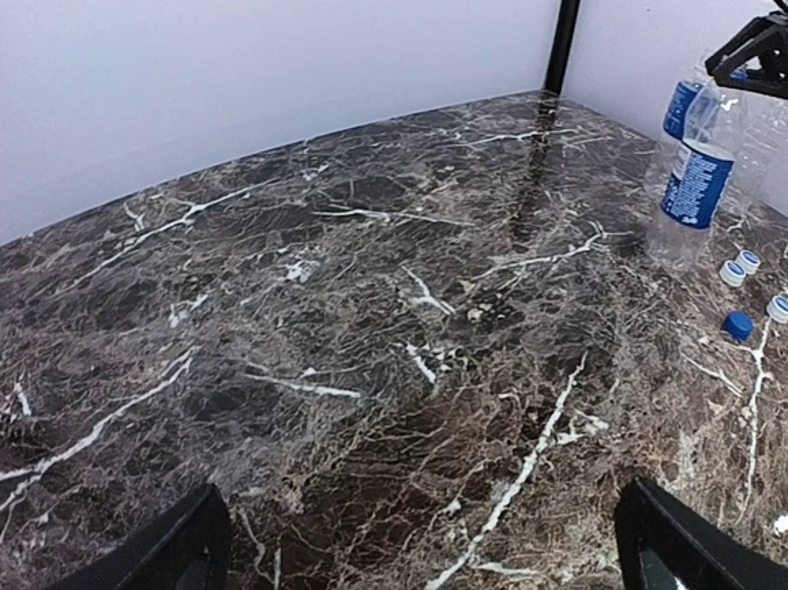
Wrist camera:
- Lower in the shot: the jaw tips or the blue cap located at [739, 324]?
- the jaw tips
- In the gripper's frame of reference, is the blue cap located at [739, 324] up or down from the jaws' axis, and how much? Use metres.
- down 0.123 m
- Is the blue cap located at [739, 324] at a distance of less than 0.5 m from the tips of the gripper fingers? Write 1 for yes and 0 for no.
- 1
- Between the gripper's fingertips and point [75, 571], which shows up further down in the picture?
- point [75, 571]
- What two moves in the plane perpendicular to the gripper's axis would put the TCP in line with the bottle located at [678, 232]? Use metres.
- right 0.270 m and down 0.058 m
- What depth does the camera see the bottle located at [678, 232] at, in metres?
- roughly 0.434 m
